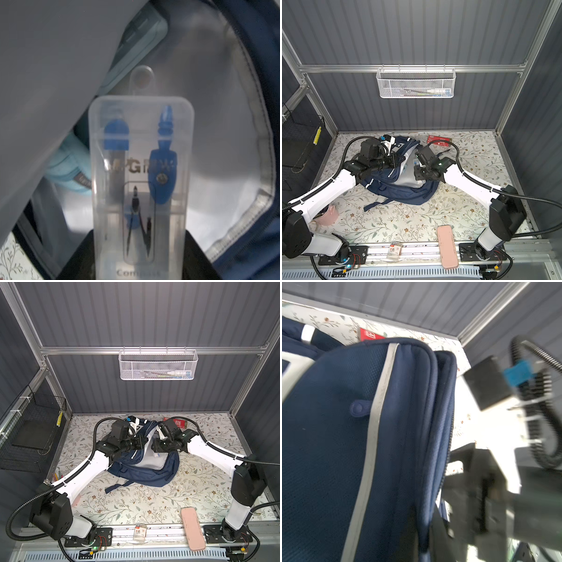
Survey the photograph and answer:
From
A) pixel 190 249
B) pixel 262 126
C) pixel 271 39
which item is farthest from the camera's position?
pixel 262 126

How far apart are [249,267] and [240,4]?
0.181 metres

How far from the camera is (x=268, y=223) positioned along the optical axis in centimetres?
13.7

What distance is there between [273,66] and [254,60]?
0.040 feet

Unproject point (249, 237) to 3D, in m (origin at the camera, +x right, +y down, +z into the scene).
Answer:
(0.091, 0.076, 0.144)

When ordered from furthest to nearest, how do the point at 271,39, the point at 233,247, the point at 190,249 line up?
the point at 233,247 > the point at 271,39 > the point at 190,249

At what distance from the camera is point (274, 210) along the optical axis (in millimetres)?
135

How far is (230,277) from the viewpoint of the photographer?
0.479 feet

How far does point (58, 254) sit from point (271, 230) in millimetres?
203

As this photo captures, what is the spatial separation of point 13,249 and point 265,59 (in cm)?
45.2

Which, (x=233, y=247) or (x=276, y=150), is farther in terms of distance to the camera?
(x=233, y=247)

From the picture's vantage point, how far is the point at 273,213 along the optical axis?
0.135 metres

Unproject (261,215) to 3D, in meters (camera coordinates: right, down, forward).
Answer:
(0.099, 0.058, 0.141)

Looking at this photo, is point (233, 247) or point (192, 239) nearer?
point (192, 239)

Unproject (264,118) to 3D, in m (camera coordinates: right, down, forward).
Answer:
(0.092, -0.015, 0.128)

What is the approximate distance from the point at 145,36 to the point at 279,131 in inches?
4.68

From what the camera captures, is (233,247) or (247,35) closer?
(247,35)

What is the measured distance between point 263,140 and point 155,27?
11.7cm

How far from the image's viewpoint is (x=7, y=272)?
12.83 inches

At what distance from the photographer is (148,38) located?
137 millimetres

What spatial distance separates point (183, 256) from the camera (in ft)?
0.252

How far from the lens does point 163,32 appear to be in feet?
0.450

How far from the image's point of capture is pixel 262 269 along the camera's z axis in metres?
0.132
